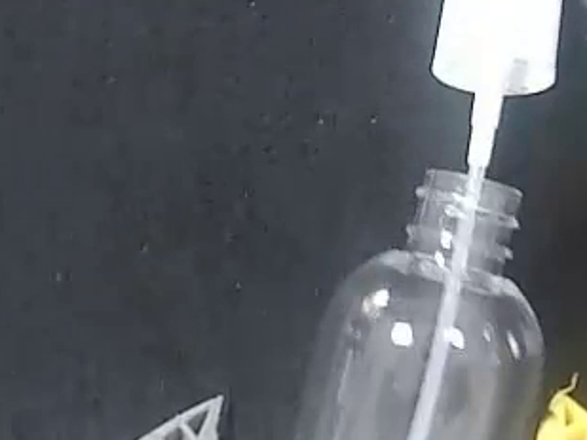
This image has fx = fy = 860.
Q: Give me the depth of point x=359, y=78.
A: 7.6 in
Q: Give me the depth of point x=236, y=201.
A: 7.9 in
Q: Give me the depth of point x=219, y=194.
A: 8.0 in
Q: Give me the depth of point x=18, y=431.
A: 8.5 in
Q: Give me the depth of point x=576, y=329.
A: 6.8 in
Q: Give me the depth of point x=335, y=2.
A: 7.8 in
